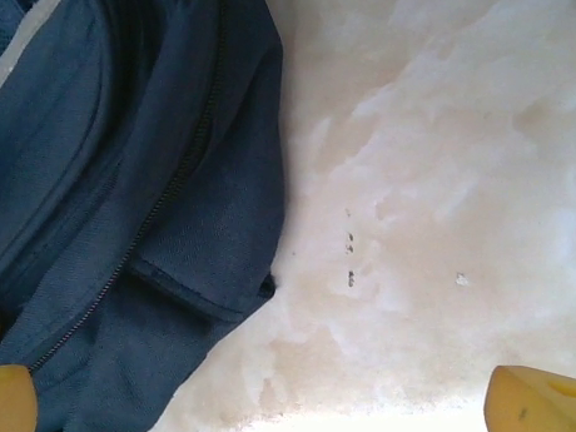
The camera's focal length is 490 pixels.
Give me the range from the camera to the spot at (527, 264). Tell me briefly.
Roughly 0.166 meters from the viewpoint.
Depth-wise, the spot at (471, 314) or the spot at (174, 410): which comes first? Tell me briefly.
It's the spot at (471, 314).
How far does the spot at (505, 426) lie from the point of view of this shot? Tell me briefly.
About 0.091 meters from the camera.
